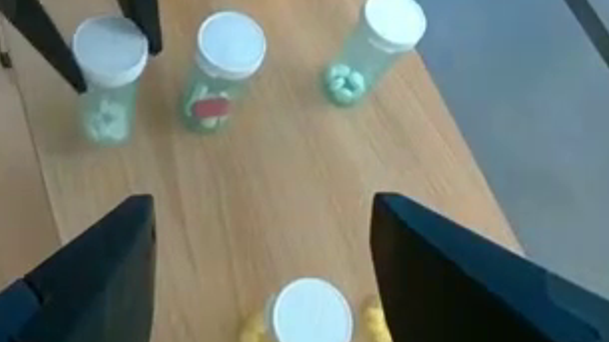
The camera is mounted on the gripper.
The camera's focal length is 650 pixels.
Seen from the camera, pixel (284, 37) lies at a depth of 32.2 centimeters.
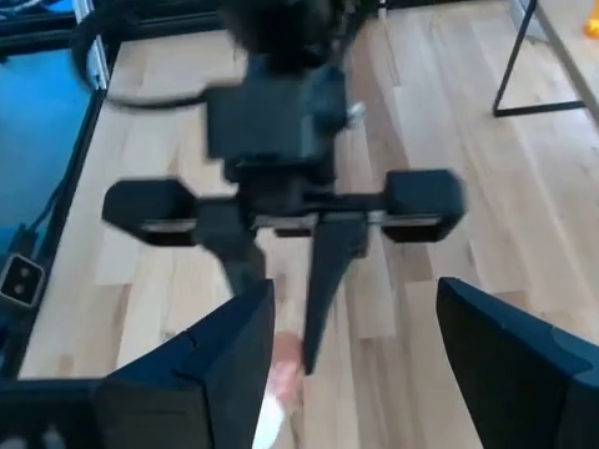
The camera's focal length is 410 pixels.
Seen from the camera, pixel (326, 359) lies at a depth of 36.1 centimeters.
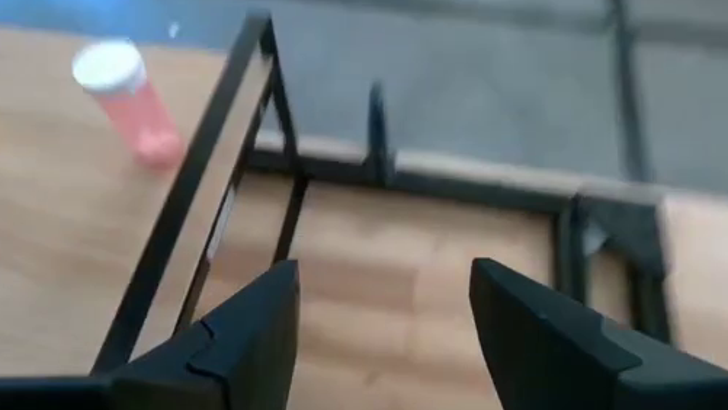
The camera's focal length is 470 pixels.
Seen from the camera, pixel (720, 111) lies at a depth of 143.0 centimeters.
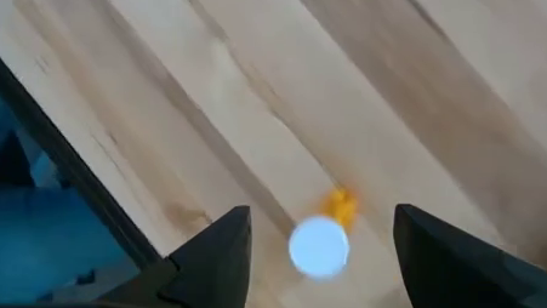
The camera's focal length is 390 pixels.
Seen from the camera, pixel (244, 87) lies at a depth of 23.5 centimeters.
